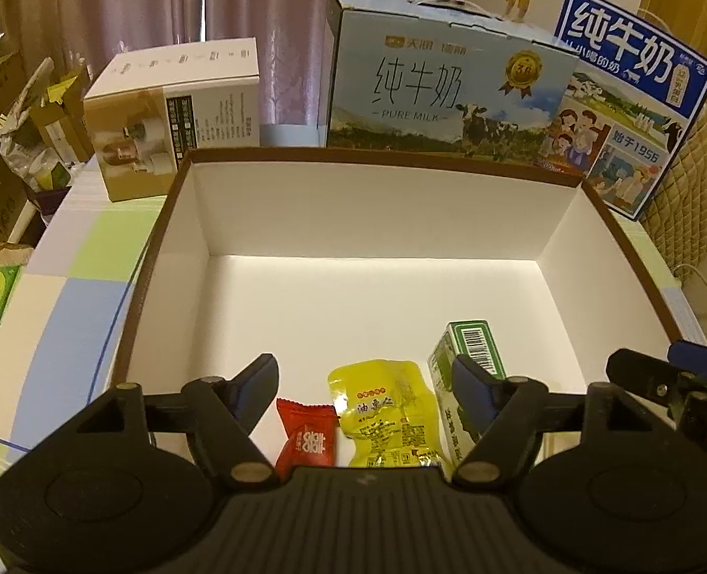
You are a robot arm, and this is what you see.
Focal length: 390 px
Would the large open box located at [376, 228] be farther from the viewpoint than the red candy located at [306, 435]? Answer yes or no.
Yes
